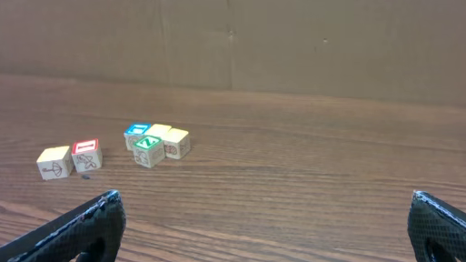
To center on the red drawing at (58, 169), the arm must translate left.
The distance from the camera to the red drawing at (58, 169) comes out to 38 cm.
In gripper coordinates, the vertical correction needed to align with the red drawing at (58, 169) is 17 cm down.
